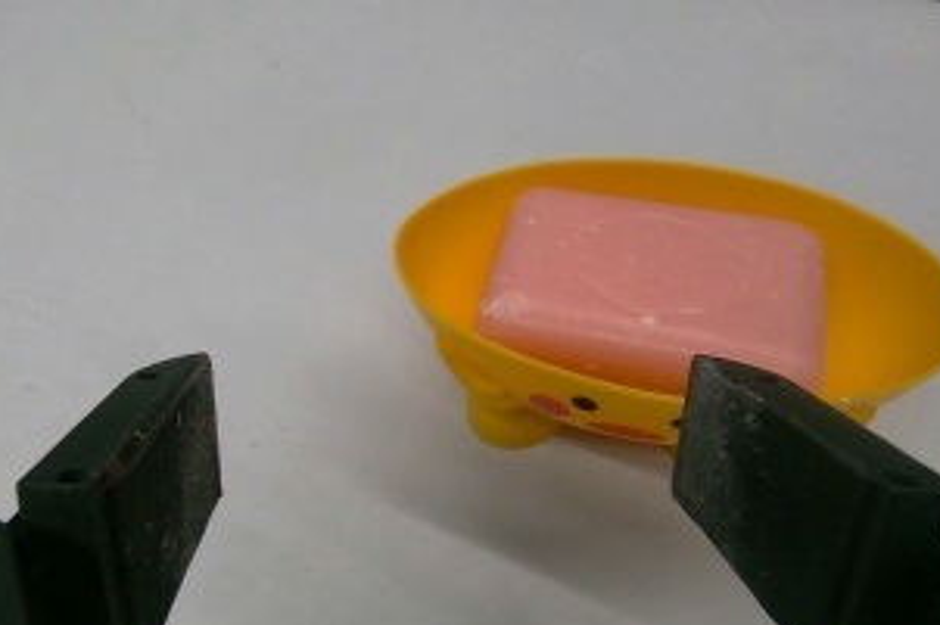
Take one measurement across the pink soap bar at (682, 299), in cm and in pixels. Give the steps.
Real size ≈ 7.4 cm
Endpoints: (493, 273), (823, 320)
Size in pixels = sqrt((823 - 493)^2 + (320 - 273)^2) = 333 px
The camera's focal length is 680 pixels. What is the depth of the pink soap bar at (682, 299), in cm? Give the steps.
Depth = focal length * real size / size in pixels = 680 * 7.4 / 333 = 15.1 cm
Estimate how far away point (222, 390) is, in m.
0.226
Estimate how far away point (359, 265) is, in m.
0.251
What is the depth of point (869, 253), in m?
0.159
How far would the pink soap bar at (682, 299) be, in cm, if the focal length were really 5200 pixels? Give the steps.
Depth = focal length * real size / size in pixels = 5200 * 7.4 / 333 = 115.6 cm
